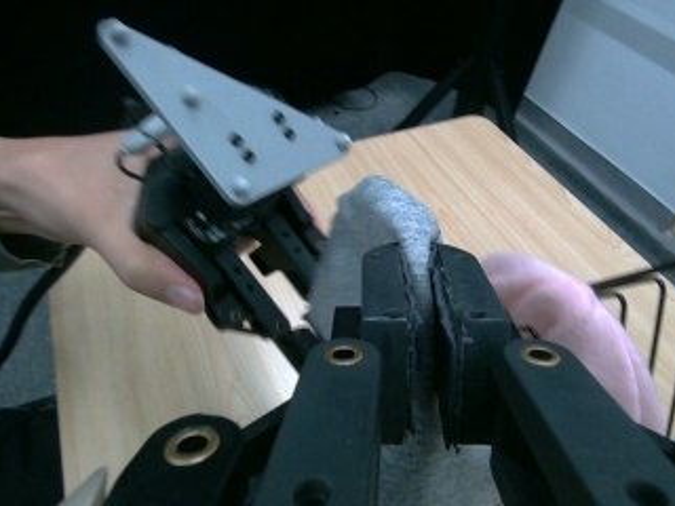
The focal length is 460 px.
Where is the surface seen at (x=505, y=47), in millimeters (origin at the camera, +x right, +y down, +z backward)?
(557, -682, -1470)

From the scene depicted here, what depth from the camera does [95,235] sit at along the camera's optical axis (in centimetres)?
21.5

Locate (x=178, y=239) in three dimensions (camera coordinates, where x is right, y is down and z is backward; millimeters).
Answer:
(-68, -6, -204)

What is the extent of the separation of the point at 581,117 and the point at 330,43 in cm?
91.0

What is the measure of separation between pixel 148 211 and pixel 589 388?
18.3 cm

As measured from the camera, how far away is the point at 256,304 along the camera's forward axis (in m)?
0.214

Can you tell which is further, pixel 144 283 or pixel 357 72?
pixel 357 72

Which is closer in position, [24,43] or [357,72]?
[24,43]

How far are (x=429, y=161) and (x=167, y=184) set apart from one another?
46.4cm

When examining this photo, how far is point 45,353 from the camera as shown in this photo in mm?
1103

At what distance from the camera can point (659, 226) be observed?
137.6cm

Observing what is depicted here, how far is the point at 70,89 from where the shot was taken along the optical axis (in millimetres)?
1245

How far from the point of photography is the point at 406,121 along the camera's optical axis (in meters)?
1.537

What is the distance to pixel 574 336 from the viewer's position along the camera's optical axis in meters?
0.212

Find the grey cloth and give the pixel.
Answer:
[380, 218]

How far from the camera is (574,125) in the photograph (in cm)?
158.1

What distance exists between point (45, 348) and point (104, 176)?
1.084 meters

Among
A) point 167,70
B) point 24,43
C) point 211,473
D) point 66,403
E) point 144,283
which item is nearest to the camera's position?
point 211,473
